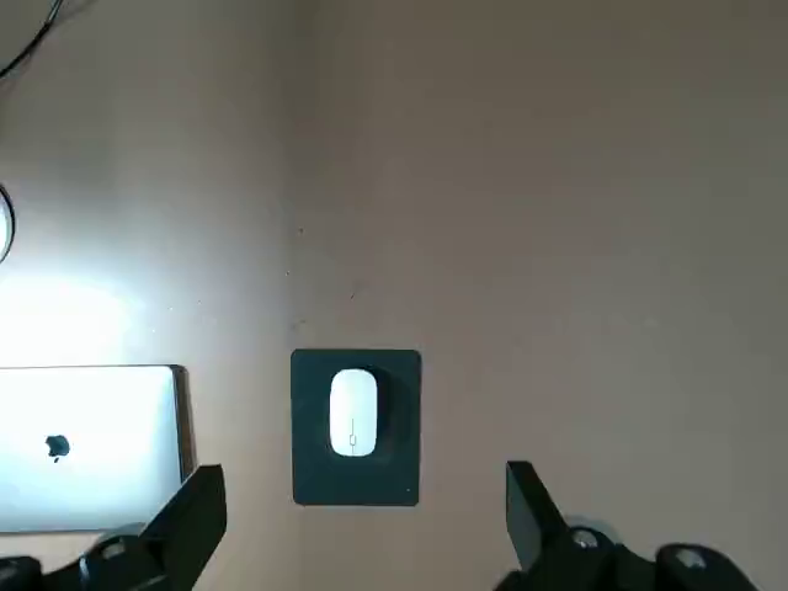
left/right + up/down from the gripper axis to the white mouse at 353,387 Left by 43 millimeters / down by 101 millimeters.
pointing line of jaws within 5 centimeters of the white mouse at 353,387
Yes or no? No.
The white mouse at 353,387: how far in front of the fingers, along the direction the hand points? 408 millimeters.
